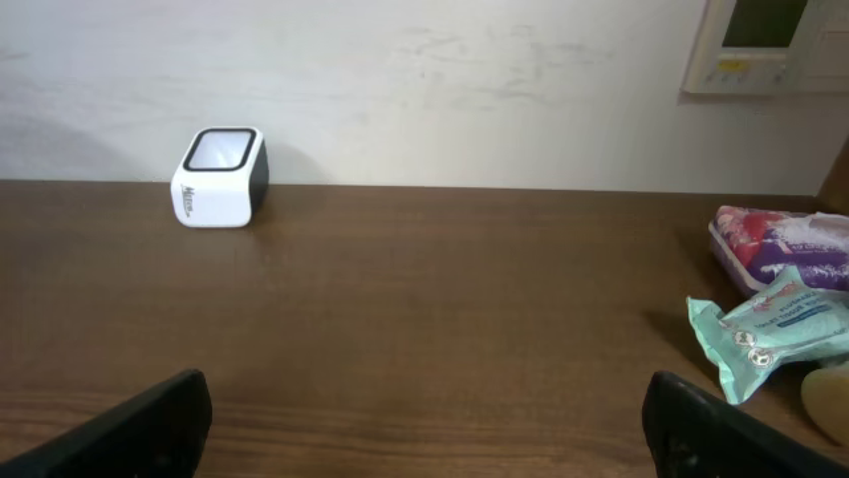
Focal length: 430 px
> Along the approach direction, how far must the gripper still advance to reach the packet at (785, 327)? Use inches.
~7.1 inches.
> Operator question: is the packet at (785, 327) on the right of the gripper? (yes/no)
Yes.
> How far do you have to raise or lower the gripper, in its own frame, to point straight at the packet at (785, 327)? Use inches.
4.5 inches down.
